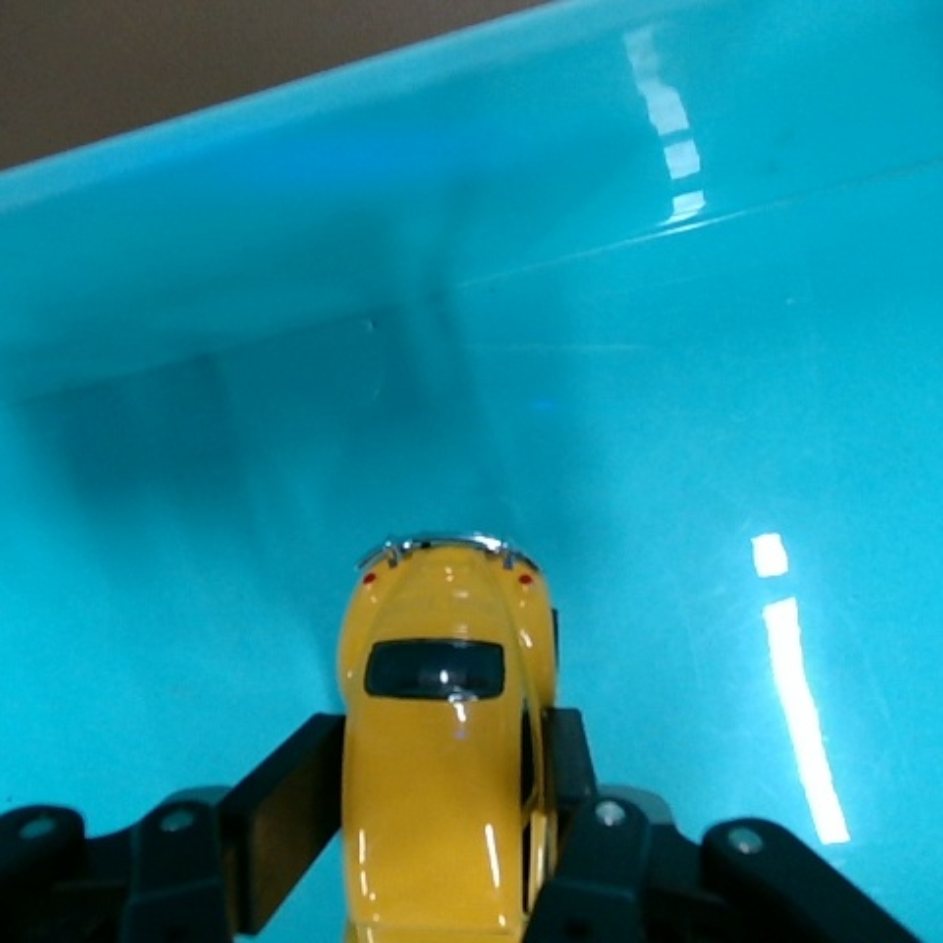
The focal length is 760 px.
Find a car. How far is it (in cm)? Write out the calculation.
Location: (448, 627)
Opposite edges: (344, 738), (543, 738)
Apparent size = 543 - 344 = 199 px
Physical size ~ 3.8 cm
Depth = focal length * physical size / apparent size = 760 * 3.8 / 199 = 14.5 cm
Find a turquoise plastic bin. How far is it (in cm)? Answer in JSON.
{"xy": [716, 303], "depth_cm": 17.6}
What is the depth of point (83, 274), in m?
0.127
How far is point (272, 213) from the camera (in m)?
0.121
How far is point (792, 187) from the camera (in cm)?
16.5
